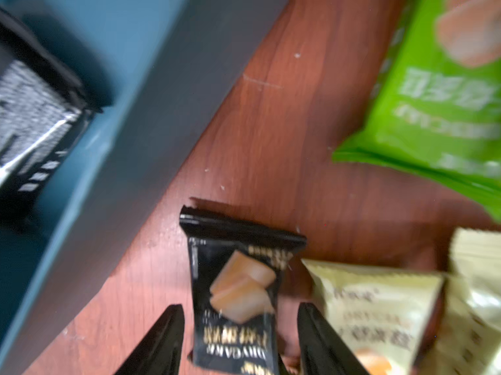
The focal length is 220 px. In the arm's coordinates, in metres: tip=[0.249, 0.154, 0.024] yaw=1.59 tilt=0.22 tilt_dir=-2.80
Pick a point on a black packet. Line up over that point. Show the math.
Black packet: at (234, 298)
Going straight down, the gripper lands at: (246, 319)
Error right in the picture ≈ -0.005 m
Error up in the picture ≈ 0.010 m
Picture right, in the arm's axes = (cos(yaw), sin(yaw)) = (cos(1.59), sin(1.59)) = (-0.019, 1.000)
Picture up, in the arm's axes = (-sin(yaw), cos(yaw)) = (-1.000, -0.019)
Move = error right × picture right + error up × picture up = -0.005 × (-0.019, 1.000) + 0.010 × (-1.000, -0.019) = (-0.010, -0.005) m
Target = tip + move = (0.249, 0.154) + (-0.010, -0.005) = (0.239, 0.149) m
Distance to move = √((-0.010)² + (-0.005)²) = 0.011 m
Lined up before moving (within 0.02 m)? 0.011 < 0.02, so yes
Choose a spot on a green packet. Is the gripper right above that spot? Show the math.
Green packet: at (448, 112)
Going straight down, the gripper lands at: (246, 319)
Error right in the picture ≈ 0.061 m
Error up in the picture ≈ 0.079 m
Picture right, in the arm's axes = (cos(yaw), sin(yaw)) = (cos(1.59), sin(1.59)) = (-0.019, 1.000)
Picture up, in the arm's axes = (-sin(yaw), cos(yaw)) = (-1.000, -0.019)
Move = error right × picture right + error up × picture up = 0.061 × (-0.019, 1.000) + 0.079 × (-1.000, -0.019) = (-0.080, 0.059) m
Target = tip + move = (0.249, 0.154) + (-0.080, 0.059) = (0.169, 0.213) m
Distance to move = √((-0.080)² + 0.059²) = 0.099 m
Lined up (within 0.02 m)? 0.099 ≥ 0.02, so no
